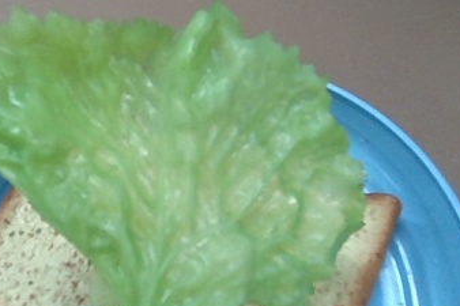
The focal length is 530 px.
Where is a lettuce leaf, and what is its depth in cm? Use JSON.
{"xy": [184, 153], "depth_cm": 13.4}
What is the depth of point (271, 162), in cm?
14.1
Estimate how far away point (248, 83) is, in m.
0.139
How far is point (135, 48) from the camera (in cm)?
13.9
